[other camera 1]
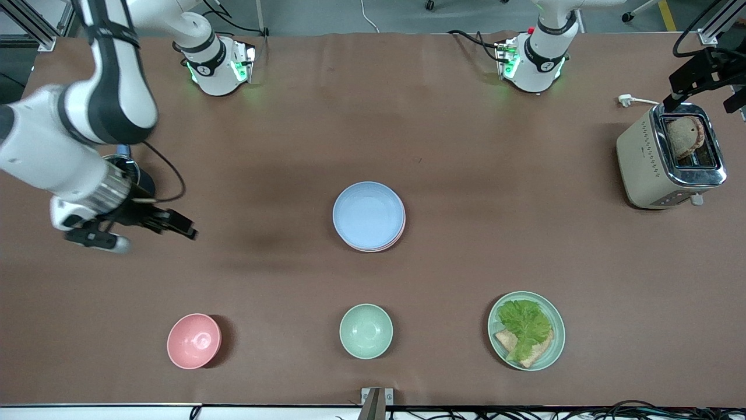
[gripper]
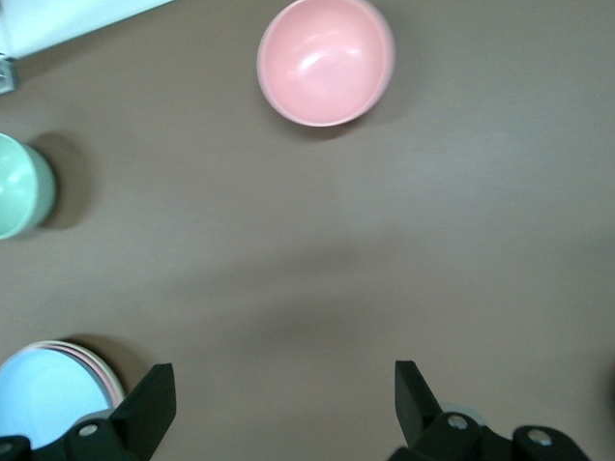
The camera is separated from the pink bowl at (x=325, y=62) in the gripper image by 42.5 cm.
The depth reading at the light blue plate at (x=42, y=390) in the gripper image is 50.0 cm.
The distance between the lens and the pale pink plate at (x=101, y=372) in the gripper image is 48.1 cm.
